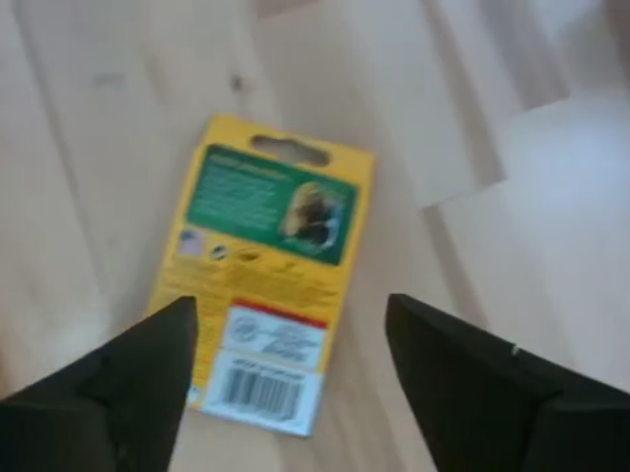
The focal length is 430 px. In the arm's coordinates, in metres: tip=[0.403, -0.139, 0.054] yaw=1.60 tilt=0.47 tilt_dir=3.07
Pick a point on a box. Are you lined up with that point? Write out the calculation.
Box: pixel (263, 268)
Going straight down, the gripper lands at: (279, 306)
Error right in the picture ≈ -0.006 m
Error up in the picture ≈ 0.014 m
Picture right, in the arm's axes = (cos(yaw), sin(yaw)) = (cos(1.60), sin(1.60)) = (-0.029, 1.000)
Picture up, in the arm's axes = (-sin(yaw), cos(yaw)) = (-1.000, -0.029)
Move = error right * picture right + error up * picture up = -0.006 * (-0.029, 1.000) + 0.014 * (-1.000, -0.029) = (-0.014, -0.006) m
Target = tip + move = (0.403, -0.139) + (-0.014, -0.006) = (0.389, -0.145) m
Length of the move = sqrt((-0.014)^2 + (-0.006)^2) = 0.015 m
Lined up (within 0.02 m)? 0.015 < 0.02, so yes
